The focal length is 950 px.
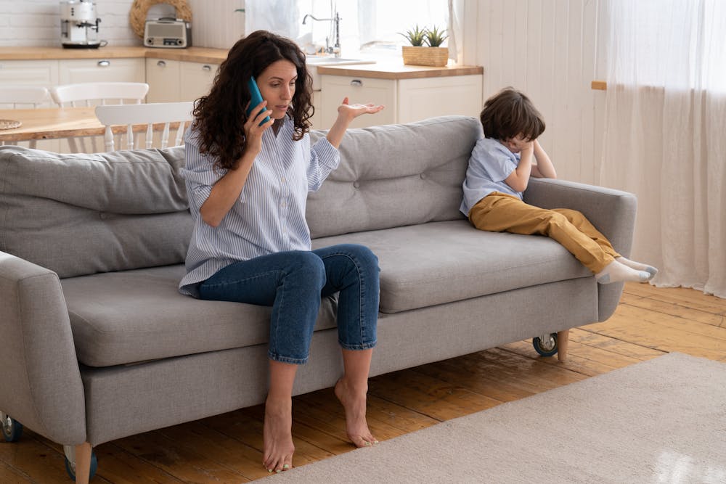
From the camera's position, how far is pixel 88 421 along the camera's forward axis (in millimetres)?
2131

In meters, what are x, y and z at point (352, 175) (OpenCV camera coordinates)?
(-0.04, -0.22, 3.16)

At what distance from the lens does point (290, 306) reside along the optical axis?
2277mm

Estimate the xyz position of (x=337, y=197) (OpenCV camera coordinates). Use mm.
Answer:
(-84, -145, 3098)

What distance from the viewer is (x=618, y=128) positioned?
432 centimetres

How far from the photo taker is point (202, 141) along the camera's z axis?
2.39 meters

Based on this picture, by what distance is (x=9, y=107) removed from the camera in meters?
5.71

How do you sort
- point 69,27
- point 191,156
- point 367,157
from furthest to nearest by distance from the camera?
point 69,27
point 367,157
point 191,156

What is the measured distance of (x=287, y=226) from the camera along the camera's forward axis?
254 centimetres

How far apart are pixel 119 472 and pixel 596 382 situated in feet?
4.89

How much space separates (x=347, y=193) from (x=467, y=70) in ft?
6.60

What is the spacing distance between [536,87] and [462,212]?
63.1 inches

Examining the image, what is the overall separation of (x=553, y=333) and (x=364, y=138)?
0.92 meters

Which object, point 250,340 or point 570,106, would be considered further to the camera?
point 570,106

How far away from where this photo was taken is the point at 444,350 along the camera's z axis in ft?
9.03

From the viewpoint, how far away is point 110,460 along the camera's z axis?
2.40 meters

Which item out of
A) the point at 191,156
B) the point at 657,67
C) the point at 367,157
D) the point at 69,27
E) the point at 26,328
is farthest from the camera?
the point at 69,27

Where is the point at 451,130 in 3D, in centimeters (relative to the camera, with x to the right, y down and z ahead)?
(32, -40, 342)

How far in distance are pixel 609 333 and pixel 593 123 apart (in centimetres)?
136

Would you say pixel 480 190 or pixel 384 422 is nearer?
pixel 384 422

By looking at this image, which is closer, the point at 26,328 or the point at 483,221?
the point at 26,328

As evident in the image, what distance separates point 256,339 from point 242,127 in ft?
1.75

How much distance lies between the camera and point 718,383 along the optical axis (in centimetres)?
297
